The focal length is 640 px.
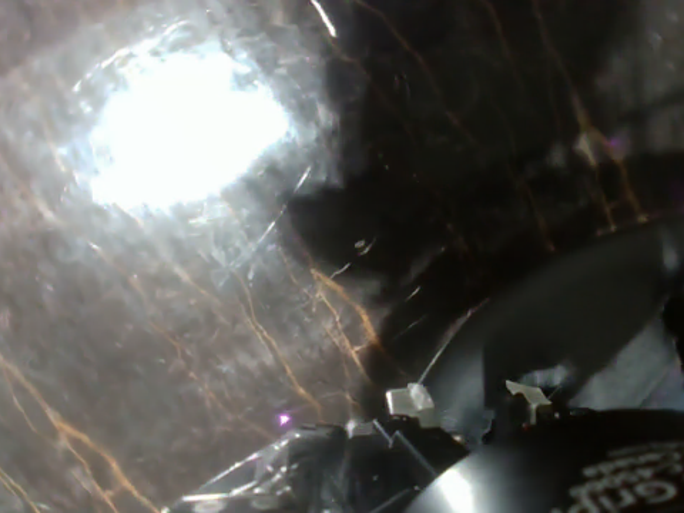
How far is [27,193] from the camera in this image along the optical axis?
0.29 m

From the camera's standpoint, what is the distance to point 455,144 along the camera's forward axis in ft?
1.00

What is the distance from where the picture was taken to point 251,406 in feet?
1.08

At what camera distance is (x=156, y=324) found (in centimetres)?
31.2

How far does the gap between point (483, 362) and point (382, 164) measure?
11.2 cm

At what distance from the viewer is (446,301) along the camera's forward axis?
0.33 m

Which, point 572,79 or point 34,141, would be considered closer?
point 34,141

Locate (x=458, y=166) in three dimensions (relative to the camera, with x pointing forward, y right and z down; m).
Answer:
(0.307, 0.055, -0.043)

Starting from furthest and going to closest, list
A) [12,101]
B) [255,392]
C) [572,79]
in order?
[255,392] > [572,79] > [12,101]

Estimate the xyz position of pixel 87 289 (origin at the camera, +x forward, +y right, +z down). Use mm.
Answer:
(303, -118, 16)

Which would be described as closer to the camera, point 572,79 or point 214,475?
point 572,79

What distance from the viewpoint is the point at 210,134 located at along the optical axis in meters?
0.29

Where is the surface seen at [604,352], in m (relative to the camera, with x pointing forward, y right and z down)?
(0.229, 0.094, 0.034)

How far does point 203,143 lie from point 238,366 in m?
0.11

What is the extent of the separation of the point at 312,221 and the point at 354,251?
2.5 cm

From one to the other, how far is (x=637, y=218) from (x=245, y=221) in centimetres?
19.7

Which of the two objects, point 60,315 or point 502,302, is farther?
point 60,315

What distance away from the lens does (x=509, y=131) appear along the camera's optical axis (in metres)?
0.31

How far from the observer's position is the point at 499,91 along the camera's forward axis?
0.30m

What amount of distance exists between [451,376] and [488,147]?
124 millimetres

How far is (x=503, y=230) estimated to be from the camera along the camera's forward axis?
12.57 inches

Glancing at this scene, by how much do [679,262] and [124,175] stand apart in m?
0.23

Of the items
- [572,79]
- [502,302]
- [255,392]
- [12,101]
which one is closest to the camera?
[502,302]
